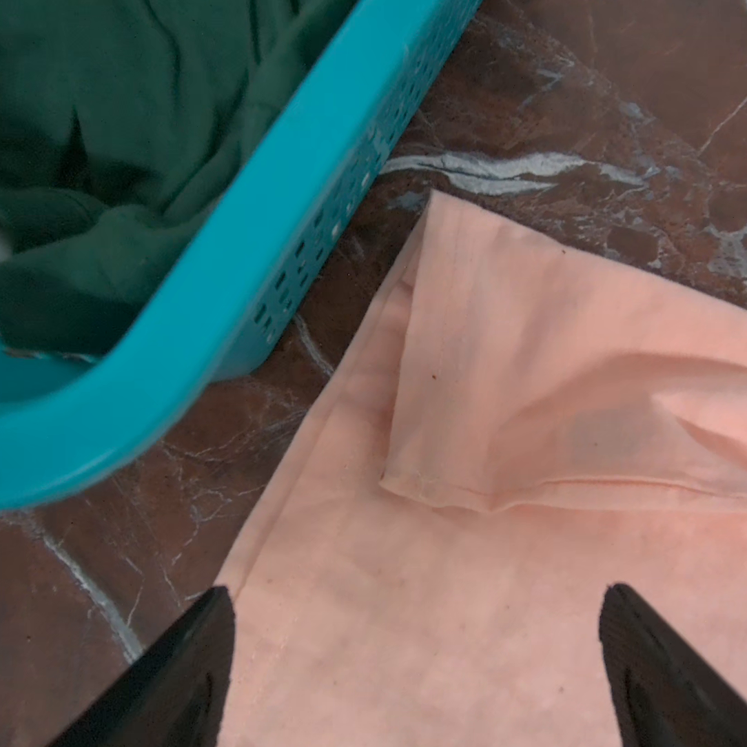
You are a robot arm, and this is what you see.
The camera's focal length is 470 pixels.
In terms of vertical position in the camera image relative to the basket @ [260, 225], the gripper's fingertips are further down.
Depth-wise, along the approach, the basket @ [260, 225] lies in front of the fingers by 1.3 centimeters.
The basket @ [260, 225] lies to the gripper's left.
